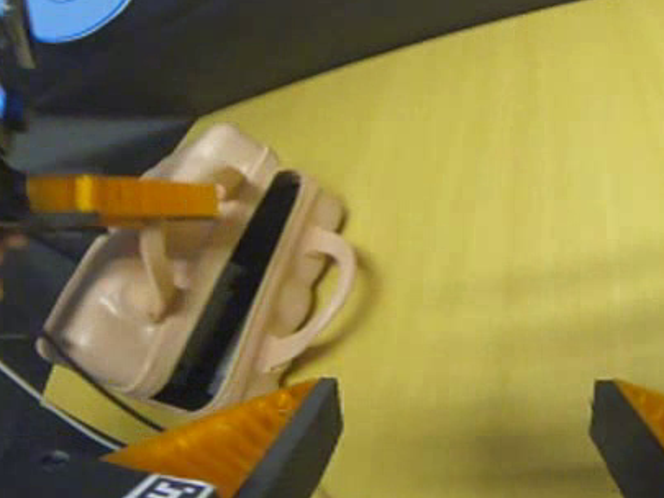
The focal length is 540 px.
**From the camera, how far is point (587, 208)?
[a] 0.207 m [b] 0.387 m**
b

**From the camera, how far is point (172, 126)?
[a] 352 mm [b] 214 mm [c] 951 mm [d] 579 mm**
c

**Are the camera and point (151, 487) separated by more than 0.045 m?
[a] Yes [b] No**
a

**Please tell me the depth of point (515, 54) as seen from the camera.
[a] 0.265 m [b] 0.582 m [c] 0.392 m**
b

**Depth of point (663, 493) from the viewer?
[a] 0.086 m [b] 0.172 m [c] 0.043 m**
a

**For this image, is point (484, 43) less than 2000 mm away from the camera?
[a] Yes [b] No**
a

